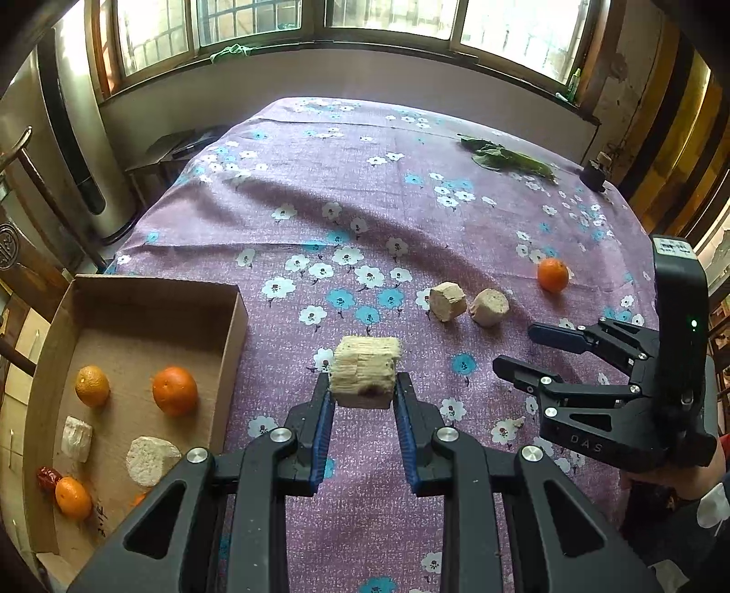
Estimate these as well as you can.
Q1. the camera and pixel (343, 266) more than 100 millimetres apart?
A1. yes

Q2. What's farther from the viewpoint: pixel (392, 304) or pixel (226, 128)?
A2. pixel (226, 128)

Q3. depth of pixel (184, 365)
In mm, please. A rough figure will do. Don't use digits.
A3. one hundred seventy-five millimetres

Q4. which one closer to camera, pixel (310, 523) or pixel (352, 132)?
A4. pixel (310, 523)

Q5. Tell me the distance from the viewpoint to pixel (383, 270). In mm, please. A rough figure will do. Don't use digits.
A5. two hundred forty-eight millimetres

Q6. Measure pixel (352, 132) to pixel (310, 523), straight line. In mm, please. A rough figure will do. Don't use digits.
A6. five hundred nine millimetres

Q7. What's the spatial distance between pixel (392, 304) and pixel (383, 270) in mm? A rough figure will do. Don't use digits.
A7. thirty-six millimetres

Q8. Estimate, in the real 3D scene, the distance from pixel (343, 266) to pixel (226, 128). In mm, please. A rough figure will do. Don't use digits.
A8. one thousand three hundred eight millimetres

